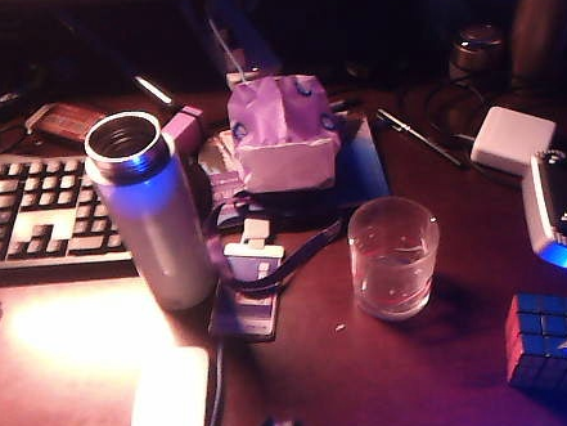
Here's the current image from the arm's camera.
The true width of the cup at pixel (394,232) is seventy-one millimetres.
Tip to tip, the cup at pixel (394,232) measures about one hundred fifteen millimetres.
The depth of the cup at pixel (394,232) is five hundred thirty-one millimetres.
